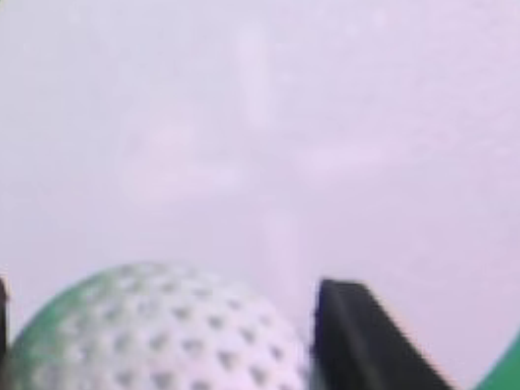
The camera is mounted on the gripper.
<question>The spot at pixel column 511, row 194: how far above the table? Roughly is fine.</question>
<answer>It's 0 cm up.</answer>
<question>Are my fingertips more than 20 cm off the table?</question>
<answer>No</answer>
